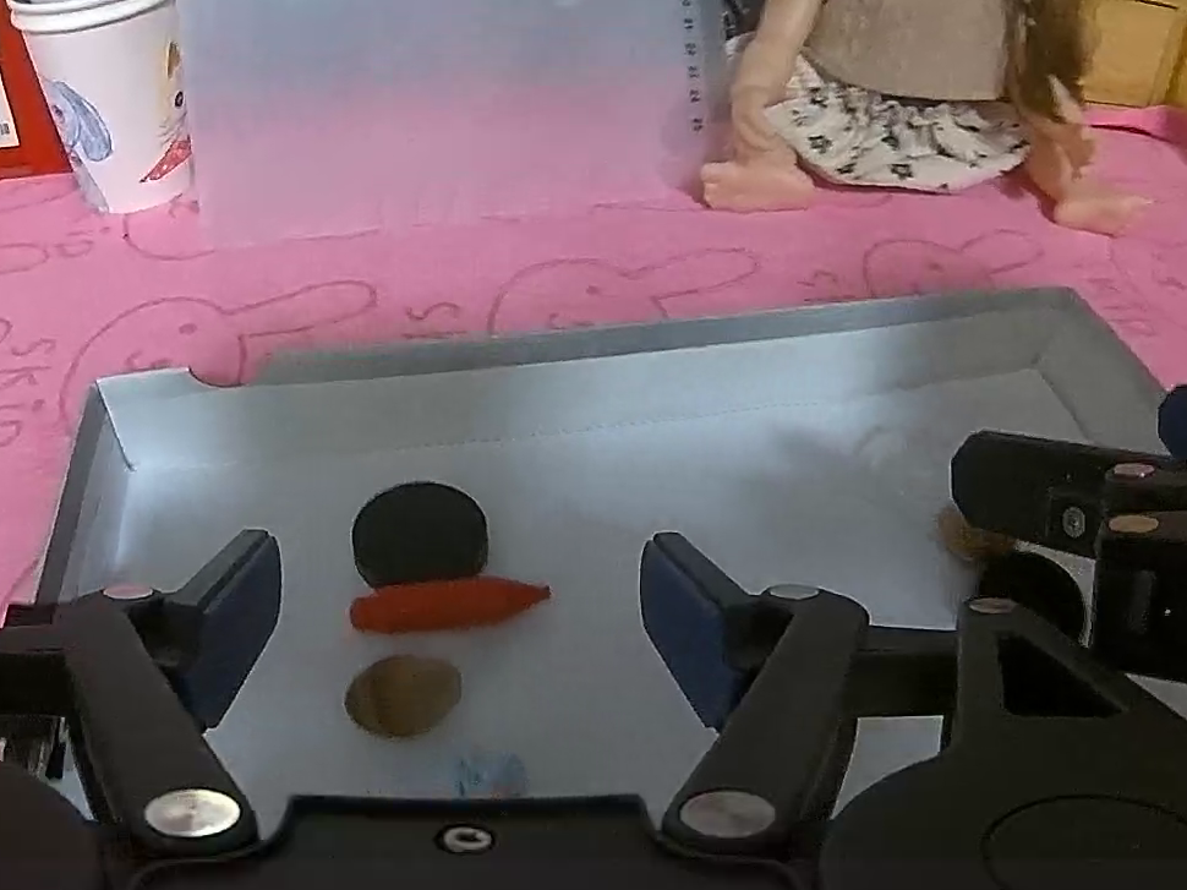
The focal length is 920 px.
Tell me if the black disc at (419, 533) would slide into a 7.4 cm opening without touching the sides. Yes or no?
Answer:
Yes.
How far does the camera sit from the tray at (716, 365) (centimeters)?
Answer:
25.1 cm, roughly.
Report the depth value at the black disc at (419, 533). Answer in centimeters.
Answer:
22.3 cm, roughly.
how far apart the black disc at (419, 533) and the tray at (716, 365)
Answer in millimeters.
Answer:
About 96 mm apart.
